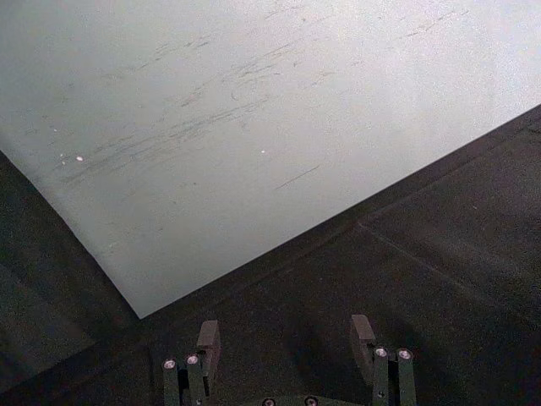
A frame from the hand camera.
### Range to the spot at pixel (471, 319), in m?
0.27

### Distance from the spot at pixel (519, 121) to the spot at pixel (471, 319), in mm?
375

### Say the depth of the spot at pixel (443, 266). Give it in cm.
33

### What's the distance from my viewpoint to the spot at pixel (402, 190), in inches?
18

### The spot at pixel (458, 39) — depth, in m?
0.79

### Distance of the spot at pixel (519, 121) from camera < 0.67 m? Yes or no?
yes

